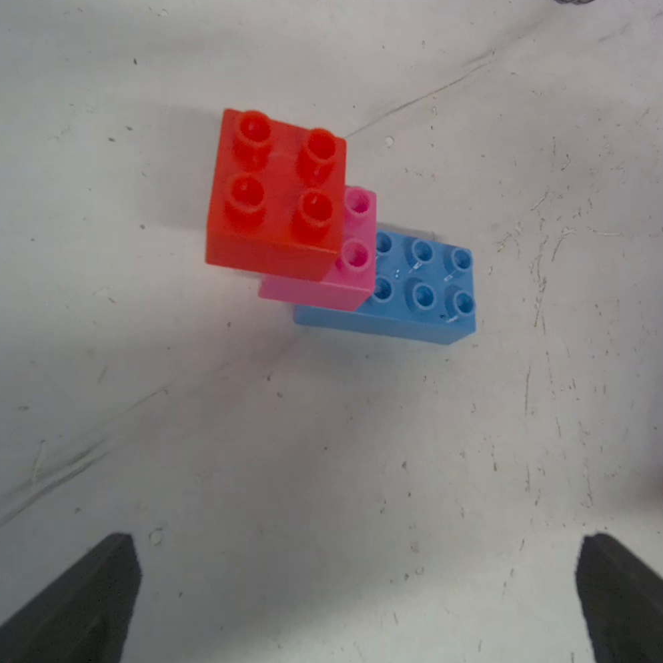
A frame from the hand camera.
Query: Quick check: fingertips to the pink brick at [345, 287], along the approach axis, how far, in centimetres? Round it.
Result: Approx. 5 cm.
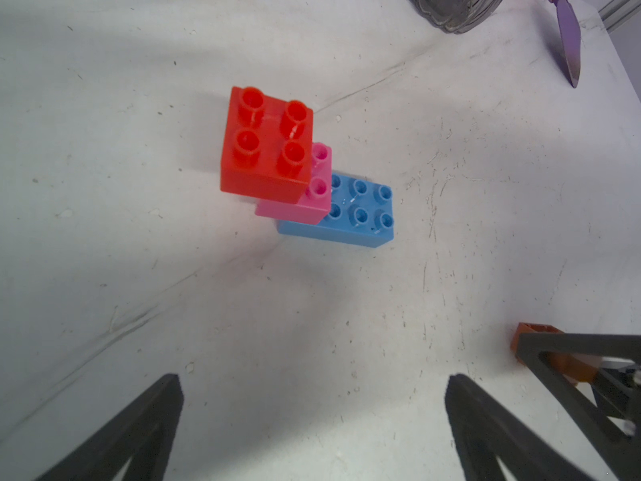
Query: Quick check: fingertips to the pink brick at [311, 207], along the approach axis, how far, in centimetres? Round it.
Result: Approx. 5 cm.
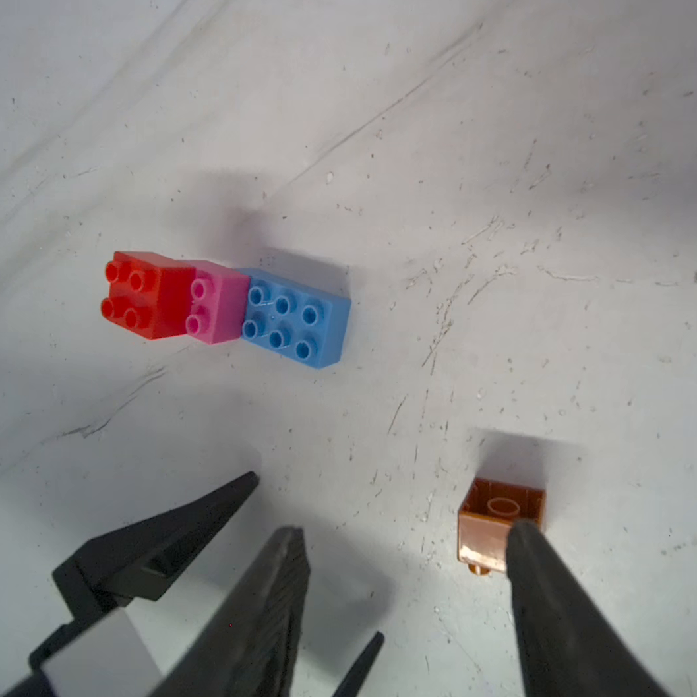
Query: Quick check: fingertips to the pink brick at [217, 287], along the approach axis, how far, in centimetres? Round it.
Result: Approx. 12 cm.
